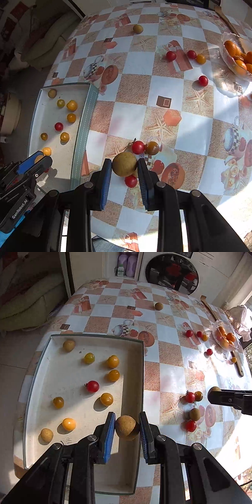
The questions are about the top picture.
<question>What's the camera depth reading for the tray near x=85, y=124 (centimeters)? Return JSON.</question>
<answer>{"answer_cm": 22.7}</answer>
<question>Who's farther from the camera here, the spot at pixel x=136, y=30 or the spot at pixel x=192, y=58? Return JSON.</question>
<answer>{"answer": "spot at pixel x=136, y=30"}</answer>
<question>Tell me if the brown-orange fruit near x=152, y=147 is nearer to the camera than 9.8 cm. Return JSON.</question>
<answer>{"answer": false}</answer>
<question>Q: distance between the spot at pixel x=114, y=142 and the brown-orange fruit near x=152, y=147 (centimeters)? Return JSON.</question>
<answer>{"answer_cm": 7.6}</answer>
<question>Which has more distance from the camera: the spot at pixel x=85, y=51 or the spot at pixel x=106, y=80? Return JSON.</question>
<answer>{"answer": "spot at pixel x=85, y=51"}</answer>
